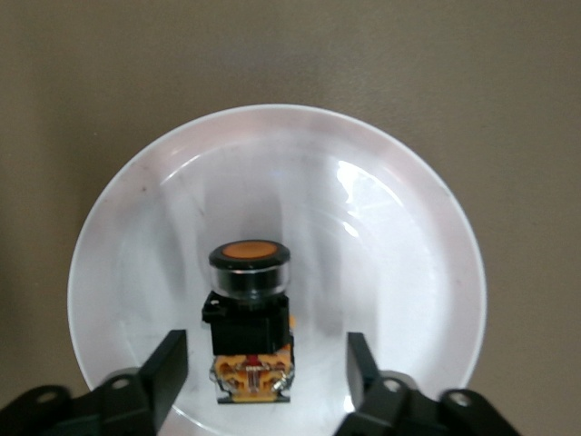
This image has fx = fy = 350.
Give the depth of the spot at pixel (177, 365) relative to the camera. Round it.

14cm

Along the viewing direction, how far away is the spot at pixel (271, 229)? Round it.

17cm

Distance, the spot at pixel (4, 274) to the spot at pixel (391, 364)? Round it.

20cm

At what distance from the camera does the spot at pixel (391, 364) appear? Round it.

18cm

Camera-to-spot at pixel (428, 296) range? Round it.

17cm

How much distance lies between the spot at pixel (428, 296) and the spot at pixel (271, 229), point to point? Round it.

8cm

